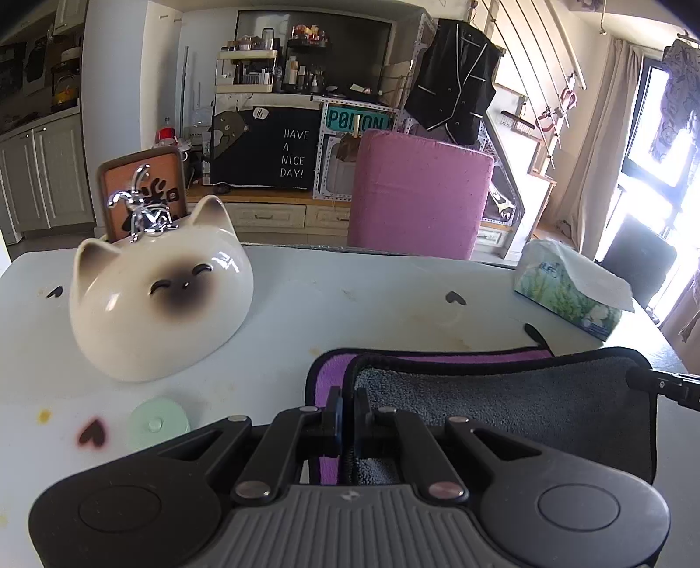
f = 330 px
Is the separation between the mint disc and the camera under 0.1m?
=> no
Locate a white table and estimate the distance from the camera (m).
=> (350, 297), 0.4m
